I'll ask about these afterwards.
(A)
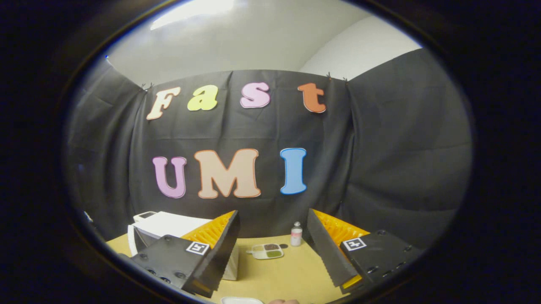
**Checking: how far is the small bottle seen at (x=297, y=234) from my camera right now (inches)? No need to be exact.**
Estimated at 25 inches.

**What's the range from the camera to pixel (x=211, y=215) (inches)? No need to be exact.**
About 29 inches from the camera.

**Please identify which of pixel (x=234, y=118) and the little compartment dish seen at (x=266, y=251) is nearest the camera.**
The nearer one is the little compartment dish seen at (x=266, y=251).

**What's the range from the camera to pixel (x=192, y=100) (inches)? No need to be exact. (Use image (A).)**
It's roughly 30 inches from the lens.

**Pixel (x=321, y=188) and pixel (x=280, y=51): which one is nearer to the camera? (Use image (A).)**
Pixel (x=321, y=188).

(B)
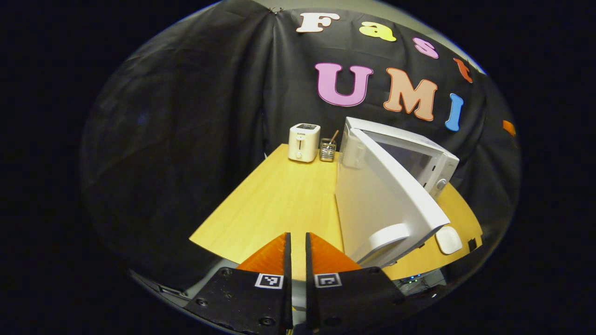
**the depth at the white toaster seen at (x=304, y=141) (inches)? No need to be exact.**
Looks like 24 inches.

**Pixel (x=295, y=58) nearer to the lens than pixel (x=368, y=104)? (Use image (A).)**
nope

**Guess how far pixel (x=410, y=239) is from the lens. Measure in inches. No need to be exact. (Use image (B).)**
Roughly 4 inches from the viewpoint.

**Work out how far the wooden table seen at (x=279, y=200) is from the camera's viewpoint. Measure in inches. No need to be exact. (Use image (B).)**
About 17 inches.

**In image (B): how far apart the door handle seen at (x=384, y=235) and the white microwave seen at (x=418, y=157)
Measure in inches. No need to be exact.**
Roughly 18 inches in a straight line.

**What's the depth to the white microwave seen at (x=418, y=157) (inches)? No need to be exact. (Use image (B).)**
Estimated at 15 inches.

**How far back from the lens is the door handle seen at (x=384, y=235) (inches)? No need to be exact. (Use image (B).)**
Close to 5 inches.

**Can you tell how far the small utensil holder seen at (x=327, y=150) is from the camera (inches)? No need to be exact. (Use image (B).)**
Estimated at 28 inches.

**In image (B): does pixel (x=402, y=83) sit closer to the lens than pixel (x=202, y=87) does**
nope

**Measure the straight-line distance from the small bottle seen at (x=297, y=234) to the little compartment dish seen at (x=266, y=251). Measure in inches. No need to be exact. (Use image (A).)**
Around 8 inches.

